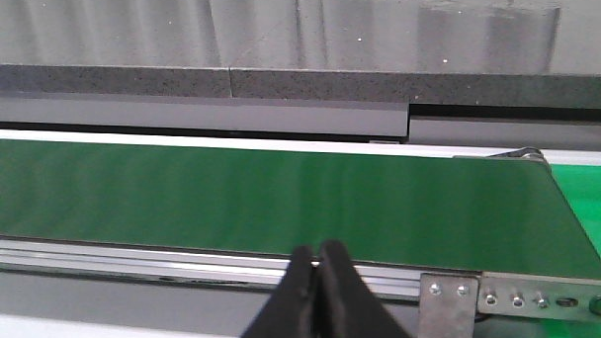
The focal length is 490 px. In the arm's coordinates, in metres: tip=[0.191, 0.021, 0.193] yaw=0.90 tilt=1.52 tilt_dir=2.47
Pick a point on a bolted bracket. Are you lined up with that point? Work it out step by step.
Bolted bracket: pixel (450, 301)
Spot straight below the gripper: below the picture
Gap right in the picture ≈ 0.079 m
Gap up in the picture ≈ 0.143 m
Picture right, in the arm's axes = (cos(yaw), sin(yaw)) = (cos(0.90), sin(0.90)) = (0.622, 0.783)
Picture up, in the arm's axes = (-sin(yaw), cos(yaw)) = (-0.783, 0.622)
Move = gap right × picture right + gap up × picture up = 0.079 × (0.622, 0.783) + 0.143 × (-0.783, 0.622) = (-0.063, 0.151) m
Goal = tip + move = (0.191, 0.021) + (-0.063, 0.151) = (0.128, 0.172) m
Length of the move = √((-0.063)² + 0.151²) = 0.164 m
Lined up (within 0.02 m)? 0.164 ≥ 0.02, so no
